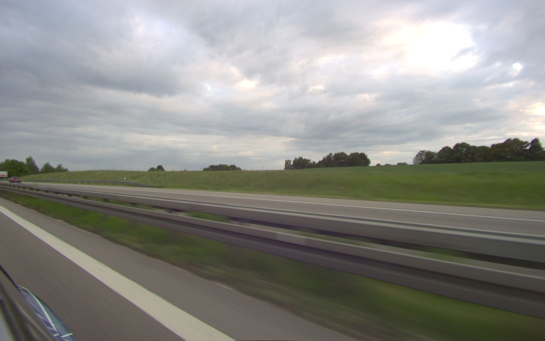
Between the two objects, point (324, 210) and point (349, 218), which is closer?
point (349, 218)

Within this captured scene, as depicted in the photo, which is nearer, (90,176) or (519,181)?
(519,181)

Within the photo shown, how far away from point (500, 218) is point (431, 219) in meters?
2.74

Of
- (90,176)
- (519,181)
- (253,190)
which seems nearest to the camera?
(519,181)

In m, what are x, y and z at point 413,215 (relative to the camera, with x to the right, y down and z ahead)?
(6.15, 1.89, 12.02)

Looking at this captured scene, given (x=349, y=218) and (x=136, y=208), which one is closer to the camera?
(x=136, y=208)

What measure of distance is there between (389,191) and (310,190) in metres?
7.16

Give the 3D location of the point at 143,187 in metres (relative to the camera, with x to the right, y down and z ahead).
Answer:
(-17.49, 2.39, 39.67)

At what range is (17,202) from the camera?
15380 millimetres

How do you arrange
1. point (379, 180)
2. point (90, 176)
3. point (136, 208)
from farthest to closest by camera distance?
point (90, 176), point (379, 180), point (136, 208)

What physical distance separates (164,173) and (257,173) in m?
24.0

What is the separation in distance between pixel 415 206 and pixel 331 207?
4360 millimetres

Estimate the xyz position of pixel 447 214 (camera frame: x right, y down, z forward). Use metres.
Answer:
(7.82, 1.88, 12.36)

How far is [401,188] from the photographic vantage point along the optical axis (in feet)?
71.7

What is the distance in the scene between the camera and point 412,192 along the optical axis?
19.8 metres

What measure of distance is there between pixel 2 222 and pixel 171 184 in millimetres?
31697

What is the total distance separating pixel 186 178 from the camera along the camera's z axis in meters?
43.6

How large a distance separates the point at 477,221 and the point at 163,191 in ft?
95.4

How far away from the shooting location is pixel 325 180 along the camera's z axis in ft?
90.3

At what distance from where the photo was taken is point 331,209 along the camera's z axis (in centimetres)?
1423

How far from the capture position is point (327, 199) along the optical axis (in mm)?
19512

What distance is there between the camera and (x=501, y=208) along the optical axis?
1377 centimetres

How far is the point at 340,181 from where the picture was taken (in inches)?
1037
